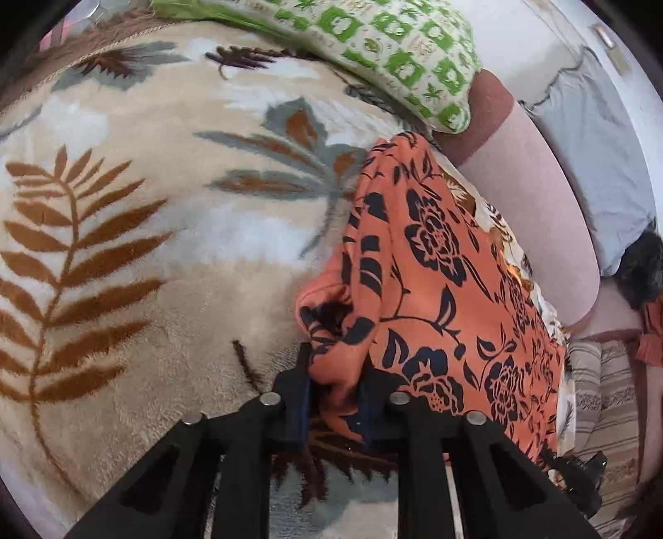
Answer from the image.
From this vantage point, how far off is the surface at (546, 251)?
427 mm
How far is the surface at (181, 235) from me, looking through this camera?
106 mm
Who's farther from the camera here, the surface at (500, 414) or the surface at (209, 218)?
the surface at (500, 414)
